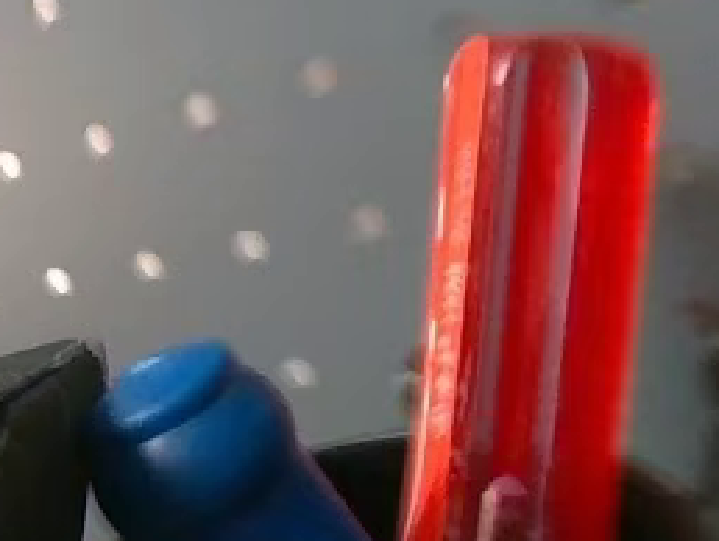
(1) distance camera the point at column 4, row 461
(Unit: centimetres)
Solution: 7.6
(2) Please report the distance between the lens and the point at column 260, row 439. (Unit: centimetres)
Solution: 9.6
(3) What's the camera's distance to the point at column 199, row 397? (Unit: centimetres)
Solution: 9.3
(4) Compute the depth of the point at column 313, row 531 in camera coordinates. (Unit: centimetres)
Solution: 10.1
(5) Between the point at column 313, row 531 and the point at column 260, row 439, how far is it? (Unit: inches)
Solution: 0.4
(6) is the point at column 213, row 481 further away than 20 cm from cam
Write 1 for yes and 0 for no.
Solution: 0
